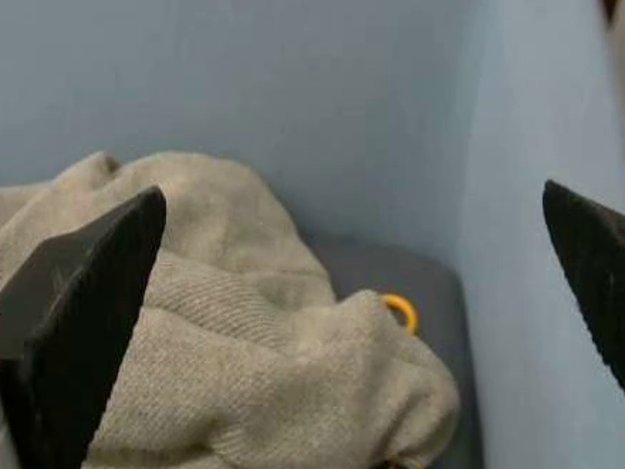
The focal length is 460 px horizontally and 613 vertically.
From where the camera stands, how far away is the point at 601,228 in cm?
9.9

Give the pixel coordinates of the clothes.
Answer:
(220, 330)

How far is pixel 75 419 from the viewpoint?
8.4cm

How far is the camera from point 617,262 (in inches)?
3.73

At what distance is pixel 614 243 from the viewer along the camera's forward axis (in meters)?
0.095

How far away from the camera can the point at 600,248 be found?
0.328 ft

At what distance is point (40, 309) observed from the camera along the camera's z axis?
7.9cm
